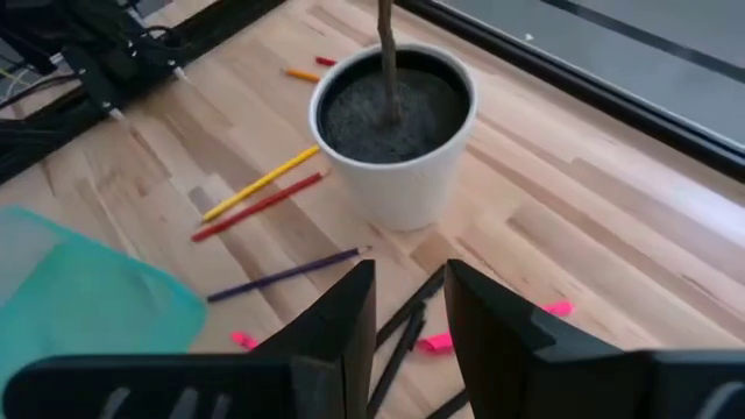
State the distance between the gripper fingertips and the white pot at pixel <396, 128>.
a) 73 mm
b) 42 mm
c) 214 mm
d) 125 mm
c
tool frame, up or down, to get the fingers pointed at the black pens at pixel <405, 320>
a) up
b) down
b
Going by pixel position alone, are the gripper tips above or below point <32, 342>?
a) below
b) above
b
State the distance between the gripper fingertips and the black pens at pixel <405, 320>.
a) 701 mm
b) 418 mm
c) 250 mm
c
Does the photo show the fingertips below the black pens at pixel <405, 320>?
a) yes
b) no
b
